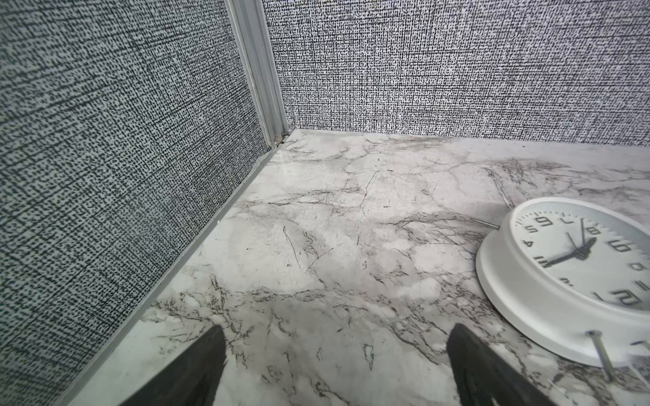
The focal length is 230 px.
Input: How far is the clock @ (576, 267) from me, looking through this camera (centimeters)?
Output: 16.3
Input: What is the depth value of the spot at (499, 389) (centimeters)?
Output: 6.3
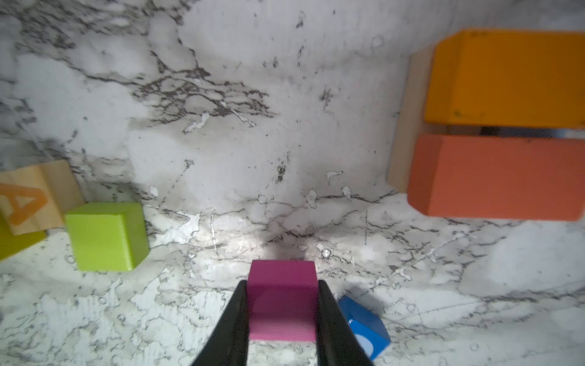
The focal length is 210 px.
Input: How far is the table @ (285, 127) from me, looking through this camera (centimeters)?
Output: 10.2
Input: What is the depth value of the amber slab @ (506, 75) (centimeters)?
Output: 6.8
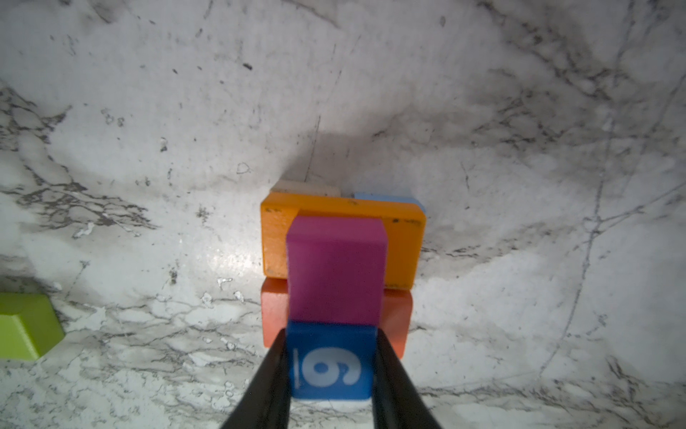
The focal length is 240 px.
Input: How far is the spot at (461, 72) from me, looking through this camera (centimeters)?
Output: 9.2
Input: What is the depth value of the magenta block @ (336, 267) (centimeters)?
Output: 7.1
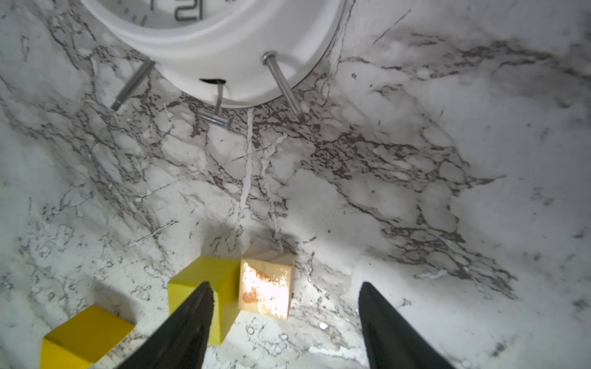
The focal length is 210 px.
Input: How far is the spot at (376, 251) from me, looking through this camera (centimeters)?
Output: 11.5
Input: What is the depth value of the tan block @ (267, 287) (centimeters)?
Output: 11.4
